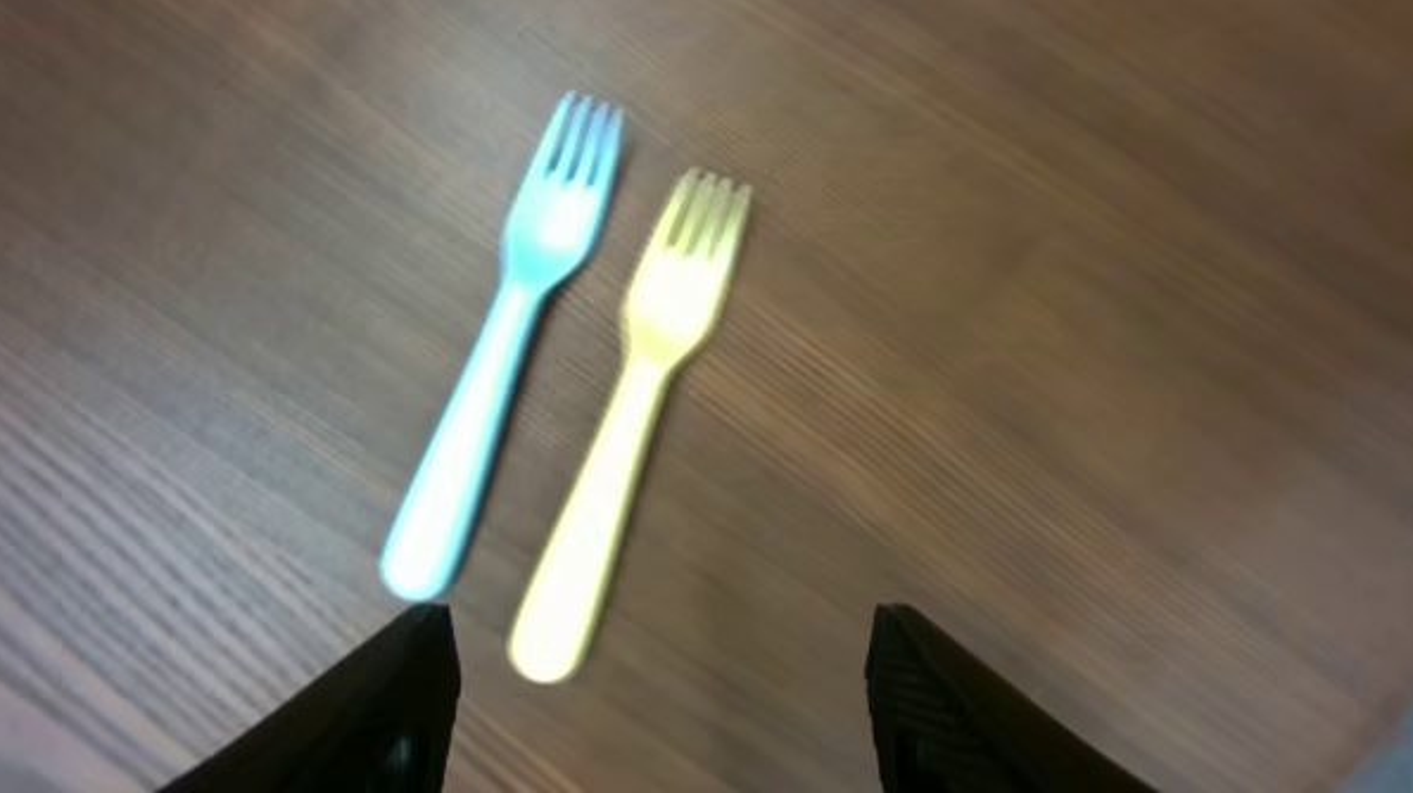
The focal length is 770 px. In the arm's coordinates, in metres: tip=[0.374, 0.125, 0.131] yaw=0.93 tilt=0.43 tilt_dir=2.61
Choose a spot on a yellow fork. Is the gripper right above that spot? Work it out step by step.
Yellow fork: at (632, 414)
Going straight down, the gripper lands at: (690, 462)
Error right in the picture ≈ -0.017 m
Error up in the picture ≈ 0.015 m
Picture right, in the arm's axes = (cos(yaw), sin(yaw)) = (cos(0.93), sin(0.93)) = (0.598, 0.802)
Picture up, in the arm's axes = (-sin(yaw), cos(yaw)) = (-0.802, 0.598)
Move = error right * picture right + error up * picture up = -0.017 * (0.598, 0.802) + 0.015 * (-0.802, 0.598) = (-0.022, -0.005) m
Target = tip + move = (0.374, 0.125) + (-0.022, -0.005) = (0.352, 0.120) m
Length of the move = sqrt((-0.022)^2 + (-0.005)^2) = 0.023 m
Lined up (within 0.02 m)? 0.023 >= 0.02, so no
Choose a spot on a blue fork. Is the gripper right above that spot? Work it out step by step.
Blue fork: at (499, 354)
Going straight down, the gripper lands at: (690, 462)
Error right in the picture ≈ -0.059 m
Error up in the picture ≈ 0.032 m
Picture right, in the arm's axes = (cos(yaw), sin(yaw)) = (cos(0.93), sin(0.93)) = (0.598, 0.802)
Picture up, in the arm's axes = (-sin(yaw), cos(yaw)) = (-0.802, 0.598)
Move = error right * picture right + error up * picture up = -0.059 * (0.598, 0.802) + 0.032 * (-0.802, 0.598) = (-0.061, -0.028) m
Target = tip + move = (0.374, 0.125) + (-0.061, -0.028) = (0.313, 0.097) m
Length of the move = sqrt((-0.061)^2 + (-0.028)^2) = 0.067 m
Lined up (within 0.02 m)? 0.067 >= 0.02, so no
